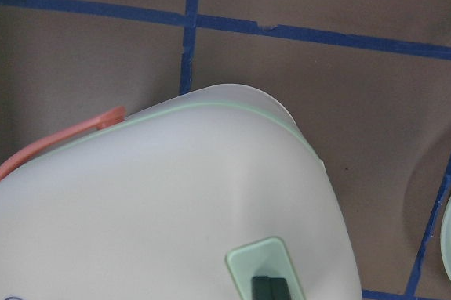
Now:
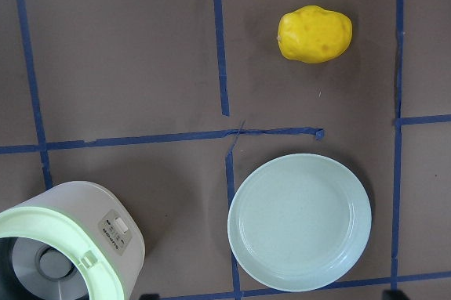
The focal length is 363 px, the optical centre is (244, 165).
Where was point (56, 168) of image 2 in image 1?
[204, 59]
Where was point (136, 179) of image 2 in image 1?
[320, 104]
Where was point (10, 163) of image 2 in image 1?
[136, 37]
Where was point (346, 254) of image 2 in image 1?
out of view
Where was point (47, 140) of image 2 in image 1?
[200, 11]
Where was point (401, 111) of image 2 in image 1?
out of view
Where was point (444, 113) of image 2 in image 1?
out of view
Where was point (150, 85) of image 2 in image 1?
out of view
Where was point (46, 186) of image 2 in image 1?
[182, 87]
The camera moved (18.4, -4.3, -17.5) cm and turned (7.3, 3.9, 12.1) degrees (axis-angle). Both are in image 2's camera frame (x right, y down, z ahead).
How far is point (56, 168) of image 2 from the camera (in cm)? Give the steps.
Same point in image 1: (204, 59)
Lens distortion: small
With the camera's turn undone = (204, 59) rotated by (-7.3, -3.9, -12.1) degrees = (164, 119)
Shift in x = 164 − 56 = 108 px
Pixels from centre = 164 − 244 = -80 px
Depth = (focal length × move right − pixels from centre × move ahead) ÷ shift = (363 × 18.4 − (-80) × (-17.5)) ÷ 108 = (6679.2 − 1400) ÷ 108 = 5279.2 ÷ 108 = 48.9 cm
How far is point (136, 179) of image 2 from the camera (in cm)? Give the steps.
Same point in image 1: (320, 104)
Lens distortion: small
With the camera's turn undone = (320, 104) rotated by (-7.3, -3.9, -12.1) degrees = (284, 139)
Shift in x = 284 − 136 = 148 px
Pixels from centre = 284 − 244 = 40 px
Depth = (focal length × move right − pixels from centre × move ahead) ÷ shift = (363 × 18.4 − 40 × (-17.5)) ÷ 148 = (6679.2 − (-700)) ÷ 148 = 7379.2 ÷ 148 = 49.9 cm
